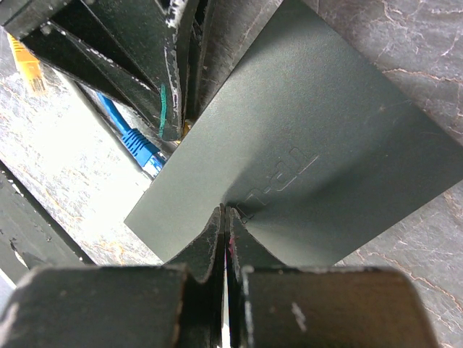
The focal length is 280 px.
sideways offset of the yellow plug from fingertips	Left 13 centimetres
gripper advance to level with the yellow plug	10 centimetres
